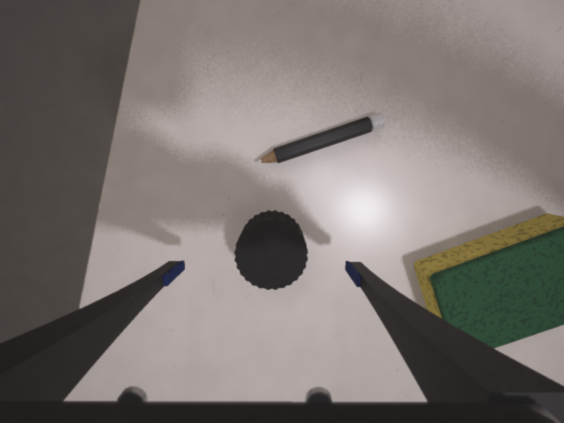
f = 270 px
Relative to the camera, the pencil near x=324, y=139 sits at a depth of 174 millimetres.
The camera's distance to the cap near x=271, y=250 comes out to 166 millimetres.
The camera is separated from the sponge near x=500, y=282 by 175 millimetres.
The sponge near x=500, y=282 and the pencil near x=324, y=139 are 149 millimetres apart.
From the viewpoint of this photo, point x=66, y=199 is 1063 millimetres away.
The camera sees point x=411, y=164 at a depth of 188 millimetres.
